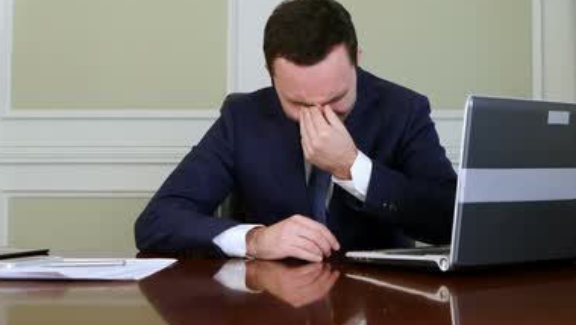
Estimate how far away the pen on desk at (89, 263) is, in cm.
140.2
